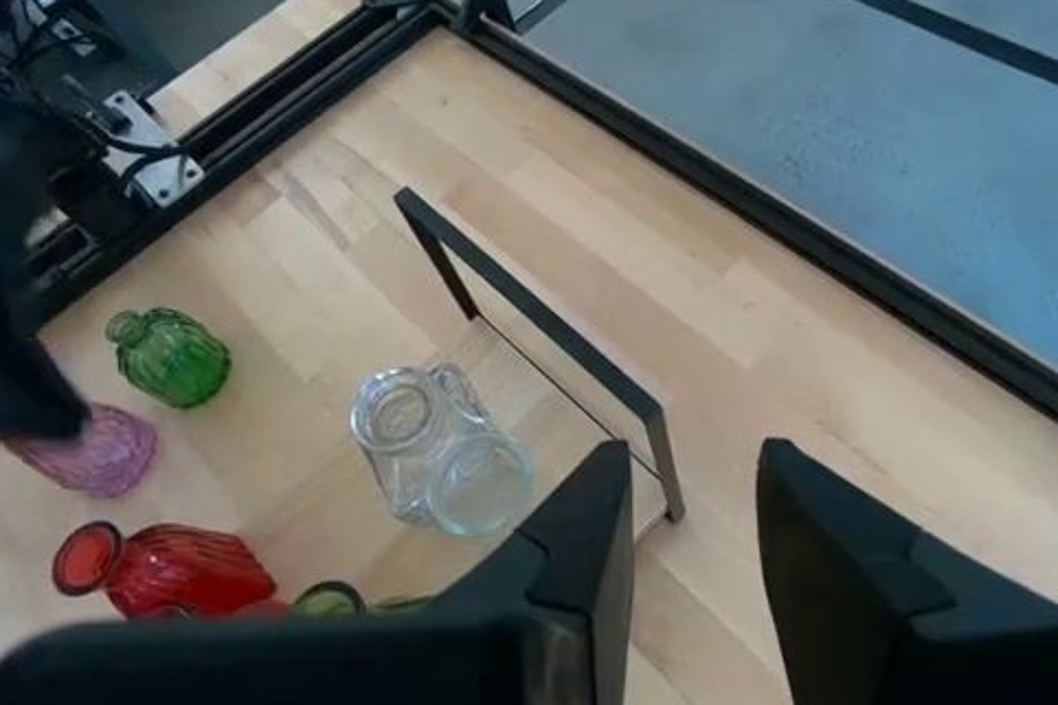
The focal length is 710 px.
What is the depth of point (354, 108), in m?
0.708
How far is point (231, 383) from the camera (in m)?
0.575
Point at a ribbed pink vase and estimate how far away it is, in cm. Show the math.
Pixel: (99, 464)
Endpoints: (61, 483), (100, 404)
Size in pixels = √((100 − 61)² + (483 − 404)²) = 88 px
True size ≈ 6.3 cm
Distance = focal length × true size / size in pixels = 710 × 6.3 / 88 = 50.8 cm
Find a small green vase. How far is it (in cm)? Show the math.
Pixel: (172, 356)
Endpoints: (145, 390), (186, 317)
Size in pixels = √((186 − 145)² + (390 − 317)²) = 84 px
True size ≈ 6.3 cm
Distance = focal length × true size / size in pixels = 710 × 6.3 / 84 = 53.2 cm
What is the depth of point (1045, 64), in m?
1.656
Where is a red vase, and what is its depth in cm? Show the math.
Pixel: (176, 565)
Endpoints: (53, 567), (266, 574)
Size in pixels = √((266 − 53)² + (574 − 567)²) = 213 px
True size ≈ 11.1 cm
Distance = focal length × true size / size in pixels = 710 × 11.1 / 213 = 37.0 cm
